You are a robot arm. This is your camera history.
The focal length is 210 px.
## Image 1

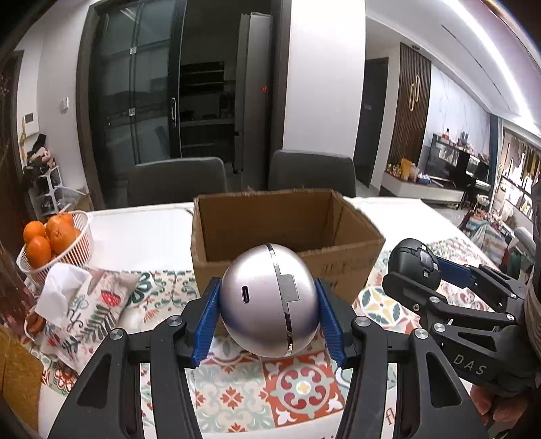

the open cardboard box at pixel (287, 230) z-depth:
0.365 m
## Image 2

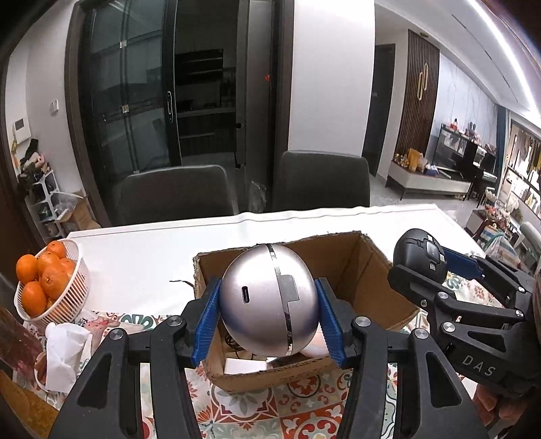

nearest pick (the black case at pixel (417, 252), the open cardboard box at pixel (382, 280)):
the black case
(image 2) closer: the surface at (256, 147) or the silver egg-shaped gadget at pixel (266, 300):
the silver egg-shaped gadget at pixel (266, 300)
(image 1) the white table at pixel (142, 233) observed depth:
0.462 m
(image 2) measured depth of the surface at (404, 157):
2.113 m
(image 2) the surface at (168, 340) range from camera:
0.063 m
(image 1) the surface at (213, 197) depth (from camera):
0.297 m
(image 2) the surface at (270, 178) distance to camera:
1.638 m
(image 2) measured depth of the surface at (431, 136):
2.072 m
